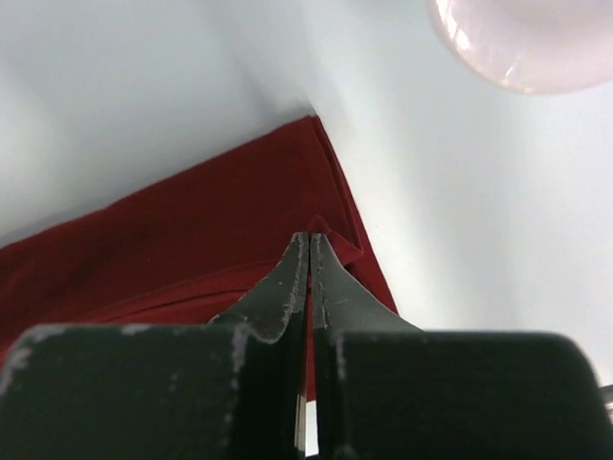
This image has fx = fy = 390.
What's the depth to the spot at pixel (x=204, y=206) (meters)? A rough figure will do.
0.25 meters
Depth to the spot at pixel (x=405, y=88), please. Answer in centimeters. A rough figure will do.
22 centimeters
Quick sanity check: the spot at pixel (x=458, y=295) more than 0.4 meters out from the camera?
No
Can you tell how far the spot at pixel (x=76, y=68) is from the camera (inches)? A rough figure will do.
8 inches
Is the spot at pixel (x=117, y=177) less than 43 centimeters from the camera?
Yes
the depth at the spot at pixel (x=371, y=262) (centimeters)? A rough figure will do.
27 centimeters
